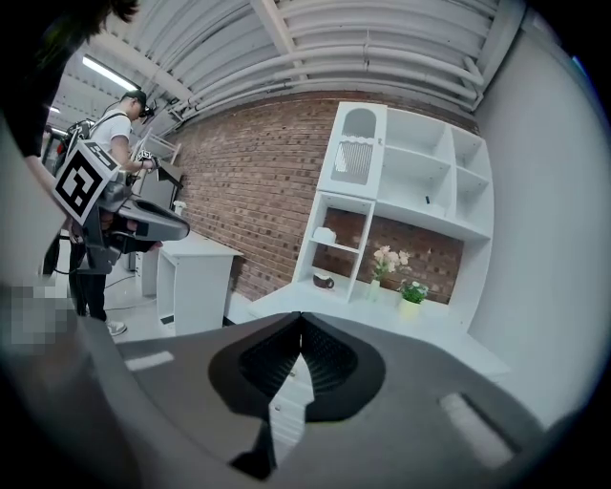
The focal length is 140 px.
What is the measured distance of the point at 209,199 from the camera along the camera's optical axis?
138.7 cm

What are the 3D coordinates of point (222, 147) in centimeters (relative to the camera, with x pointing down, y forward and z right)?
(-112.1, 139.4, -94.8)

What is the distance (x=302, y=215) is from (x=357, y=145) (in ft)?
1.939

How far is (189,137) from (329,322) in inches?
123.22

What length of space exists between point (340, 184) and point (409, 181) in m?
0.529

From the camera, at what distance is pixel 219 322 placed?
3.478ft

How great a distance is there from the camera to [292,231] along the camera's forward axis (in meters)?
1.076

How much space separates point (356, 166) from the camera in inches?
25.58

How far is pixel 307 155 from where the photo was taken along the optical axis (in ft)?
3.513

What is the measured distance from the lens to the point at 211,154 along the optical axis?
145.4 centimetres

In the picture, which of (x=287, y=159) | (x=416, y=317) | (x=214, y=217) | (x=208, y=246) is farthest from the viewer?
(x=214, y=217)

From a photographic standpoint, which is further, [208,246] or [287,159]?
[287,159]

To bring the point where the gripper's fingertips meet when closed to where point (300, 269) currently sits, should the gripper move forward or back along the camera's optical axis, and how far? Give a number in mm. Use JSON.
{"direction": "forward", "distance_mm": 617}

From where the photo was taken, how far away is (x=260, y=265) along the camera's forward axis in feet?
3.759

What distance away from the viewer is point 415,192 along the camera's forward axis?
0.761 metres

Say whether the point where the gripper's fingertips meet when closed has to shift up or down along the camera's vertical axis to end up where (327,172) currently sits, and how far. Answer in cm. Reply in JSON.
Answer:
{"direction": "up", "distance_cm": 41.2}

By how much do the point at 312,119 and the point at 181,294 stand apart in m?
1.699

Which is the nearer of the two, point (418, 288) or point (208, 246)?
point (418, 288)

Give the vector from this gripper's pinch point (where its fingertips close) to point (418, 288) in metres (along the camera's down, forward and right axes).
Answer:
(0.184, 0.495, 0.595)

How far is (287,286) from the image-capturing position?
0.674 meters

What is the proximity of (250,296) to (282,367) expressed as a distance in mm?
1232

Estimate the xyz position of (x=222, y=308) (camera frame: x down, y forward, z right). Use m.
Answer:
(0.573, 1.083, -0.690)

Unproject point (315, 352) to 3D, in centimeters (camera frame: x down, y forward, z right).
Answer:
(7.1, 8.0, 0.8)

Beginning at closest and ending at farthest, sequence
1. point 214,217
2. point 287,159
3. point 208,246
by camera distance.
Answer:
point 208,246, point 287,159, point 214,217

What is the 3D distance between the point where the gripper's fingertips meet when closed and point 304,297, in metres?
0.524

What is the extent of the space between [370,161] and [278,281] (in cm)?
99.6
